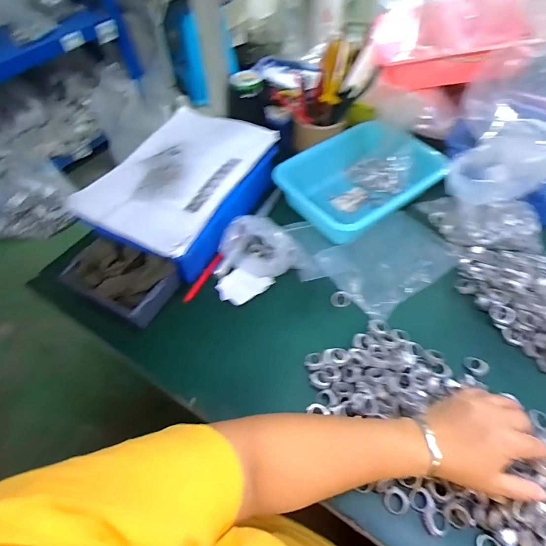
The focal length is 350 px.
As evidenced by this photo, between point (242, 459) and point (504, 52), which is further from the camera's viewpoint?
point (504, 52)

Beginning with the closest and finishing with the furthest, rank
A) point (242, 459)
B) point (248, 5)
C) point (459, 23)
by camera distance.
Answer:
point (242, 459) < point (459, 23) < point (248, 5)

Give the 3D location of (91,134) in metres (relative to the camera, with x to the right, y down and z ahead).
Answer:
(-1.089, -0.831, 2.089)

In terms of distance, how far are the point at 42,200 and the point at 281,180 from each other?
188.2 cm

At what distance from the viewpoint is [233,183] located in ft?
1.84

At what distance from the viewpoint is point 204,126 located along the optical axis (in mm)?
608

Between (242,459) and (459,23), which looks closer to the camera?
(242,459)

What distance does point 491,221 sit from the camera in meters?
0.55

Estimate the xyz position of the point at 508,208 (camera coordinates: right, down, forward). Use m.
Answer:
(0.371, -0.101, 0.547)

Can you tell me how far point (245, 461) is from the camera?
0.972 ft

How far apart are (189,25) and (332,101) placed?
5.423 feet

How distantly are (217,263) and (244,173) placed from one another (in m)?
0.16

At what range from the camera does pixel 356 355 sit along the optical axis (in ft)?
1.52

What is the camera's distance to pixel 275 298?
53.8 cm

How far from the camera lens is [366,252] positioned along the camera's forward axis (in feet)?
1.90

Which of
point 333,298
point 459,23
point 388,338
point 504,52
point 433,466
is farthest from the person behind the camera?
point 459,23

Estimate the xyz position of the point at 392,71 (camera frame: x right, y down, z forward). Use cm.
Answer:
(23.3, -39.3, 67.8)

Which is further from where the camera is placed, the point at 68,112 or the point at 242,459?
the point at 68,112

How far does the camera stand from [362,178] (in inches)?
26.14

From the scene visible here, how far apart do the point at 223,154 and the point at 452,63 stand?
1.550 ft

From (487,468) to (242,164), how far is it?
509mm

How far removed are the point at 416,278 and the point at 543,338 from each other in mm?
174

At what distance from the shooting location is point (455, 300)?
0.54 meters
